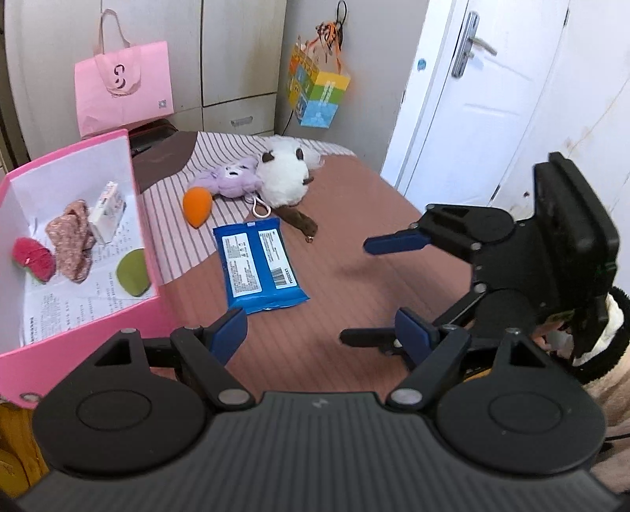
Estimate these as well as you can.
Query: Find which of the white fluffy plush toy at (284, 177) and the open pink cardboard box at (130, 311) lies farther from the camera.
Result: The white fluffy plush toy.
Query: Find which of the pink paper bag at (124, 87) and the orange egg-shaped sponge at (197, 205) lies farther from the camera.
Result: The pink paper bag.
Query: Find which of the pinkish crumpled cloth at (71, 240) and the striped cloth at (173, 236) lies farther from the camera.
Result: The striped cloth.
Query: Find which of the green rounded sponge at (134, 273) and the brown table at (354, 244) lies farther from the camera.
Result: The brown table.
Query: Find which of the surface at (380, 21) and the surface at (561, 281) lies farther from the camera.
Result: The surface at (380, 21).
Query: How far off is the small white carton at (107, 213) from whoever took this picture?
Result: Around 11.9 inches.
